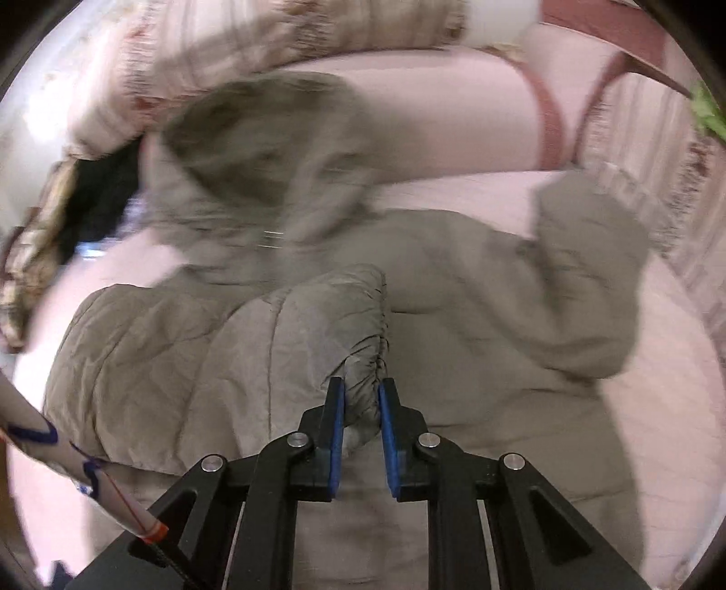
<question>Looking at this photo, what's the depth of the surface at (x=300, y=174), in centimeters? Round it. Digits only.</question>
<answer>30</answer>
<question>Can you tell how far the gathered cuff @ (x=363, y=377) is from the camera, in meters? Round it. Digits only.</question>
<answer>0.12</answer>
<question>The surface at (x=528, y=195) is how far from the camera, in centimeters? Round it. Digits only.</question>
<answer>36</answer>
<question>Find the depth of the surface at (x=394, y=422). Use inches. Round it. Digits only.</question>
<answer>3</answer>
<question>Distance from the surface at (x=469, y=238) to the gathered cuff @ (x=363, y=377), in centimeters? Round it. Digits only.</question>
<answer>21</answer>
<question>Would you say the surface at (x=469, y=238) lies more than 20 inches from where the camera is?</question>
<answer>No.</answer>
